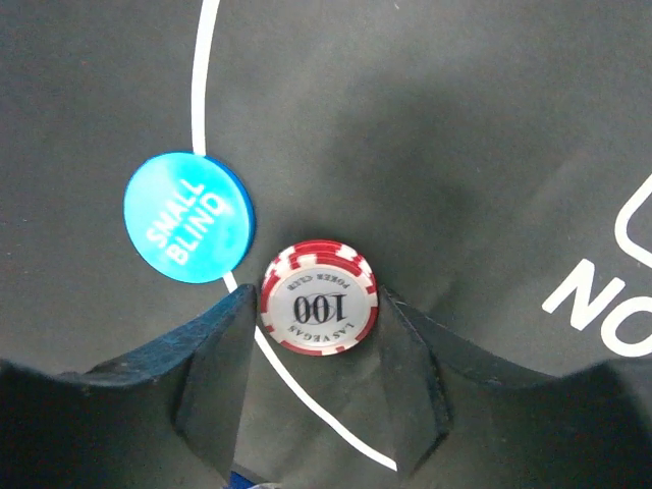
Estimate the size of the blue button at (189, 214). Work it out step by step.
True span ≈ 5.0 cm
Opposite edges: (189, 153), (189, 282)
Apparent span = 282 − 153 = 129 px
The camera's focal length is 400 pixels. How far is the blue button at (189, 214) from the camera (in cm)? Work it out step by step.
Depth = focal length × true span ÷ apparent span = 400 × 5.0 ÷ 129 = 15.5 cm
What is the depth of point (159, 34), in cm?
13.4
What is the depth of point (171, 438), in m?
0.064
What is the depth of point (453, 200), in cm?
13.5
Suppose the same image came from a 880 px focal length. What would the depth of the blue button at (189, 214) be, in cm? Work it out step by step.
Depth = focal length × true span ÷ apparent span = 880 × 5.0 ÷ 129 = 34.1 cm
